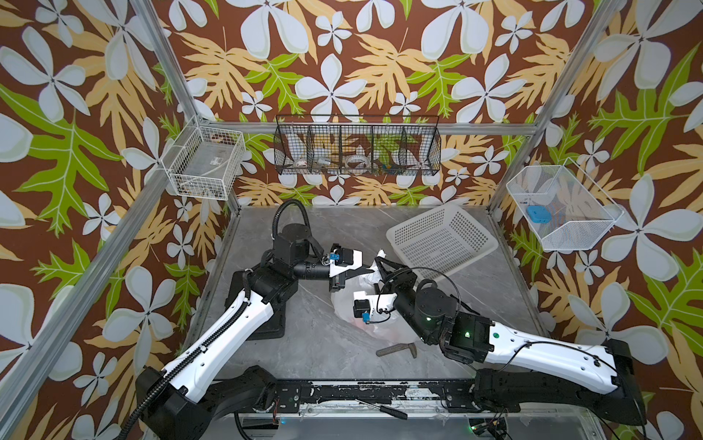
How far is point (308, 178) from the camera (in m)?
1.148
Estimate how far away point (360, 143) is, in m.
0.981
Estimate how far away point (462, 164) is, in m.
1.084
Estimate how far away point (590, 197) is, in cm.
73.4
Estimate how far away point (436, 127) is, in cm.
92.2
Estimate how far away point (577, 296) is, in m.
0.788
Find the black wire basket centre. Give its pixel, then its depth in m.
(323, 144), 1.009 m
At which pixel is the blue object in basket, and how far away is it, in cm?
(538, 214), 84.1 cm
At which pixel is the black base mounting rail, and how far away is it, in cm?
(458, 391), 76.6 cm
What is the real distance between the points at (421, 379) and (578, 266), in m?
0.570
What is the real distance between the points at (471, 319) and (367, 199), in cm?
81.2
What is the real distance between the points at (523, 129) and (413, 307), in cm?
82.9
